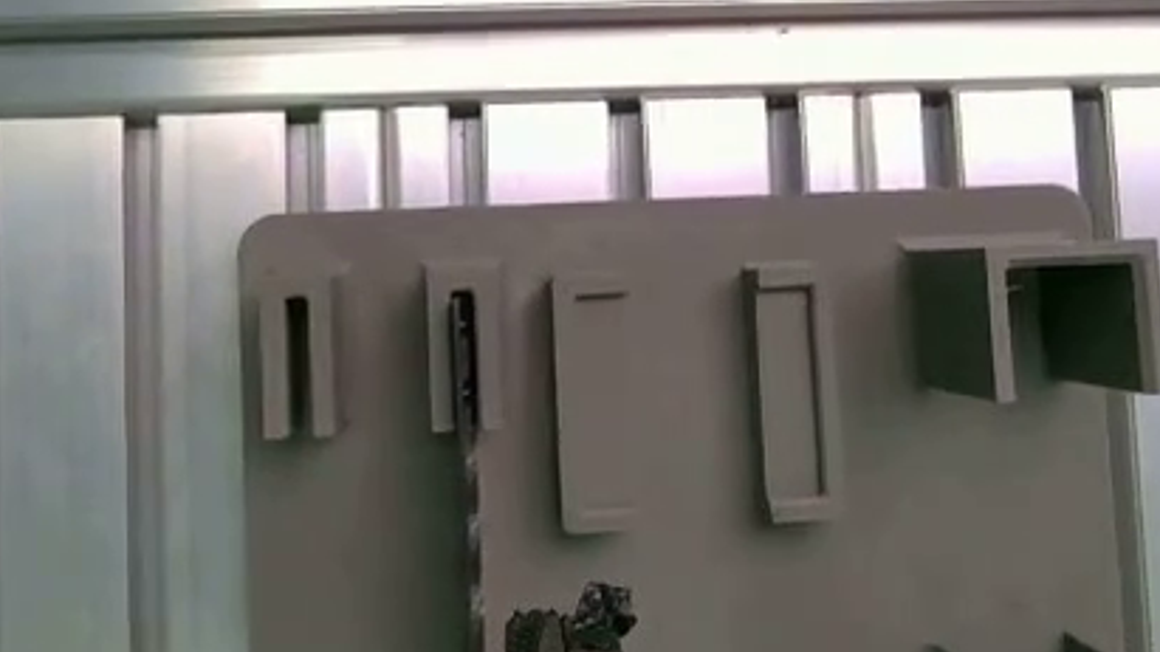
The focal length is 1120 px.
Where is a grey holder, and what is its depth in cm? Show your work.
Location: (862, 551)
Opposite edges: (250, 543), (1119, 516)
Size in pixels = √((1119 - 250)² + (543 - 516)²) = 869 px
Real size ≈ 20.9 cm
Distance = focal length · real size / size in pixels = 1120 · 20.9 / 869 = 26.9 cm
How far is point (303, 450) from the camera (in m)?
0.263
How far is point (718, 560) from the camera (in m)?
0.264
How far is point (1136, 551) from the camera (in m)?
0.275
